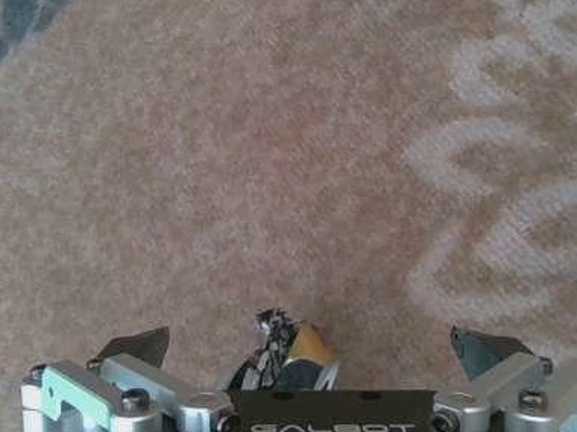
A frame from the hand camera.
[INFO] farther from viewpoint point (497, 273) vs point (175, 300): Point (175, 300)
[INFO] farther from viewpoint point (561, 117) vs point (184, 62): Point (184, 62)
[INFO] farther from viewpoint point (14, 185) vs point (536, 229): Point (14, 185)
[INFO] point (372, 347) z distance from camera: 253 mm
